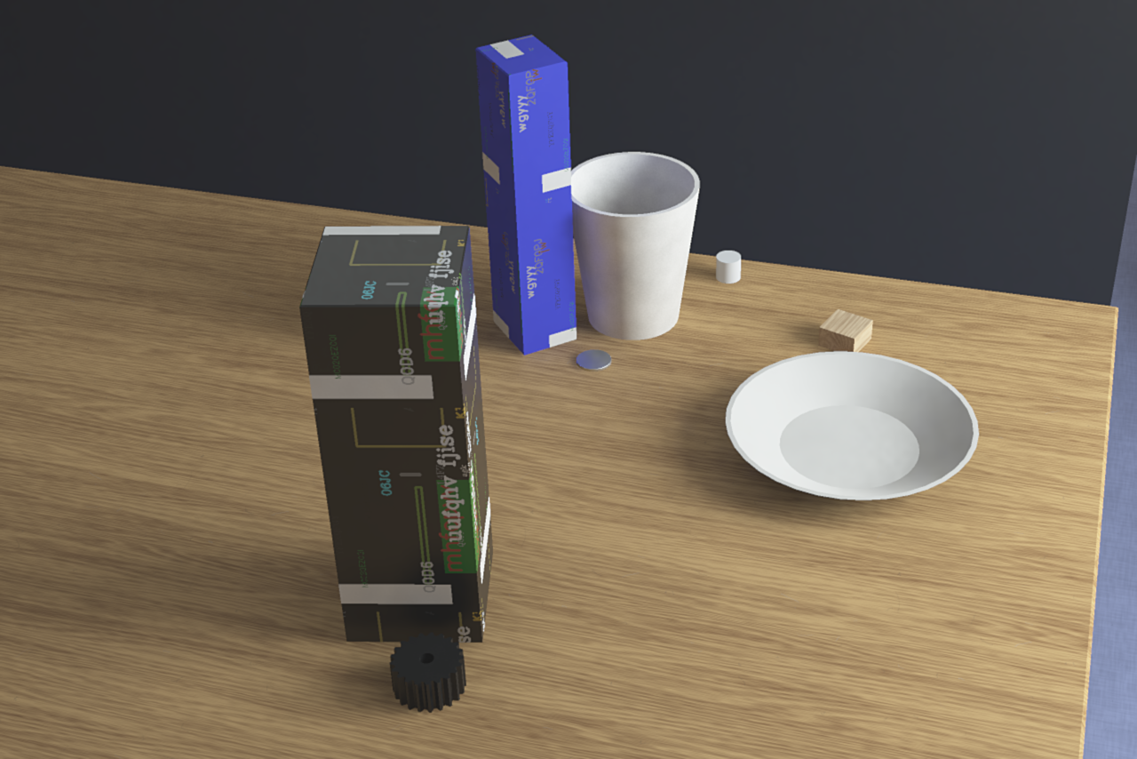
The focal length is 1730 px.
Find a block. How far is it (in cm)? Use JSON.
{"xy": [845, 331], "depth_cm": 110.8}
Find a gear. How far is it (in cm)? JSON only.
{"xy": [428, 672], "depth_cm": 86.1}
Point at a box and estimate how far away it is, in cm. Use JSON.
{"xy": [401, 428], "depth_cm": 82.6}
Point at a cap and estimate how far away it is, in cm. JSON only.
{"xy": [728, 267], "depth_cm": 118.0}
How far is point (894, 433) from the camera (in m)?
1.036
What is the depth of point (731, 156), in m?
1.570
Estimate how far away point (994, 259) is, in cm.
155.0
